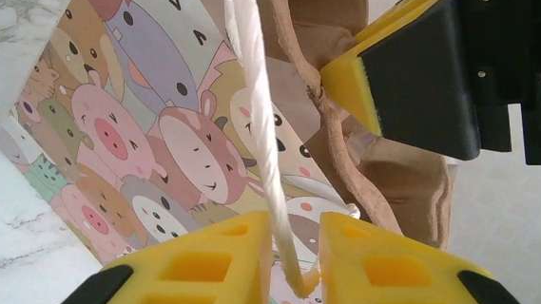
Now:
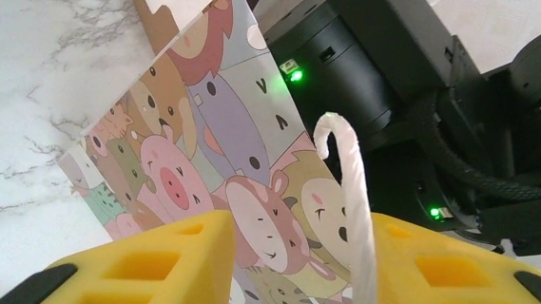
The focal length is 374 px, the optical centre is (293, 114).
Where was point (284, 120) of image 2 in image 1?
moved
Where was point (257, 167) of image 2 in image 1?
moved
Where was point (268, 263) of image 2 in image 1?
moved
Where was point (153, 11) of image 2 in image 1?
hidden
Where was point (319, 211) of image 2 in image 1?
moved
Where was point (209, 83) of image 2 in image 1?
moved
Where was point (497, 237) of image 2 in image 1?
moved
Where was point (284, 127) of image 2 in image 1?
moved
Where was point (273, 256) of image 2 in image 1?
moved
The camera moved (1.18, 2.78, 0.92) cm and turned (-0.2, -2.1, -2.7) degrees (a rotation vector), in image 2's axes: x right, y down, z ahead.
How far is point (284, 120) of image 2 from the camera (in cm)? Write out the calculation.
Match in image 1: it moved, so can't triangulate
Depth by eye ≈ 13.8 cm
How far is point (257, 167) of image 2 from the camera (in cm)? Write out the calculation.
Match in image 1: it moved, so can't triangulate
Depth by eye ≈ 16.1 cm
